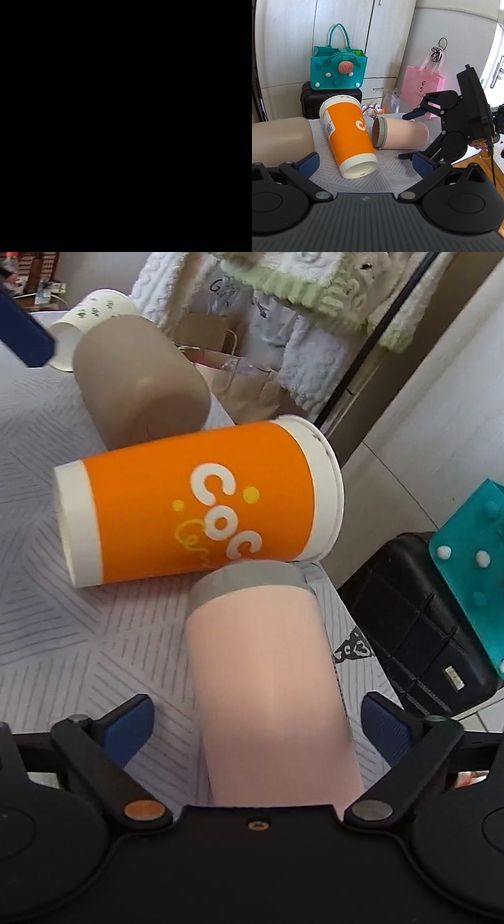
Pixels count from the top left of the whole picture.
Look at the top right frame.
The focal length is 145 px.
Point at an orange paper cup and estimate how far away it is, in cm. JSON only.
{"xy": [350, 135], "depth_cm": 21.6}
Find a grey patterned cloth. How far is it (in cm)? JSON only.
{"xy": [382, 174], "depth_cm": 24.1}
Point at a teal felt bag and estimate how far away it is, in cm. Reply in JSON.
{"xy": [339, 72], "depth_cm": 67.6}
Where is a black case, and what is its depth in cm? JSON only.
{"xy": [313, 102], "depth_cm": 73.4}
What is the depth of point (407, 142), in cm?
27.6
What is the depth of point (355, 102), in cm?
27.5
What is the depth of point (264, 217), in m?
0.037
